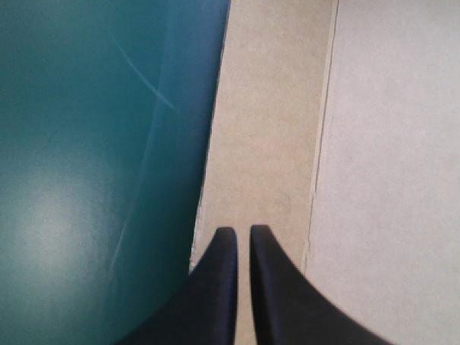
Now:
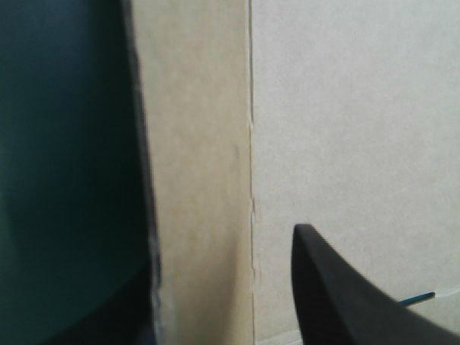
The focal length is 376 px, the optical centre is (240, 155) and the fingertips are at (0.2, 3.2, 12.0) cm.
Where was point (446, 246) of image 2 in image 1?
out of view
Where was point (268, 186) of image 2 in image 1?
[321, 236]
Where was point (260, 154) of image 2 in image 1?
[317, 213]
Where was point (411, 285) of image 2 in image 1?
out of view
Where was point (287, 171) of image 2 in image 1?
[335, 229]
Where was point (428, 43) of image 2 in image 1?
[450, 166]
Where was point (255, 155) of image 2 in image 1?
[314, 213]
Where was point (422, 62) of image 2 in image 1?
[445, 177]
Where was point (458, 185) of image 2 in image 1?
out of view
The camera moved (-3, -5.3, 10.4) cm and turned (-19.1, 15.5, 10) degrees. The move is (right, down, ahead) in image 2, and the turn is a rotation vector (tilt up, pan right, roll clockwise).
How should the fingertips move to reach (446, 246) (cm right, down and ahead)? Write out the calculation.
In image 1: out of view, so can't triangulate
Depth by eye ≈ 23.0 cm
Right of the camera ≈ 12.4 cm
Down from the camera ≈ 5.5 cm
From the fingertips = (right, down, depth) − fingertips = (12.4, 5.5, 23.0) − (0.2, 3.2, 12.0) = (12.2, 2.3, 11.0) cm
Would closing now pinch that exact spot? no
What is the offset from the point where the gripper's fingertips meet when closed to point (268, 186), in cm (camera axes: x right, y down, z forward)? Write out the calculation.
In image 1: (321, 236)
Lens distortion: small
With the camera's turn undone = (321, 236) rotated by (19.1, -15.5, -10) degrees = (219, 103)
Disparity in y = 103 − 186 = -83 px
Pixels from centre = 103 − 155 = -52 px
Depth = (focal length × move down − pixels from centre × move ahead) ÷ disparity = (376 × (-5.3) − (-52) × 10.4) ÷ (-83) = (-1992.8 − (-540.8)) ÷ (-83) = -1452 ÷ (-83) = 17.5 cm
Right of the camera = (x − centre x) × depth ÷ focal length = (268 − 240) × 17.5 ÷ 376 = 1.3 cm
Down from the camera = (y − centre y) × depth ÷ focal length = (186 − 155) × 17.5 ÷ 376 = 1.4 cm
From the fingertips = (right, down, depth) − fingertips = (1.3, 1.4, 17.5) − (0.2, 3.2, 12.0) = (1.1, -1.8, 5.5) cm
Would closing now pinch that exact spot? no
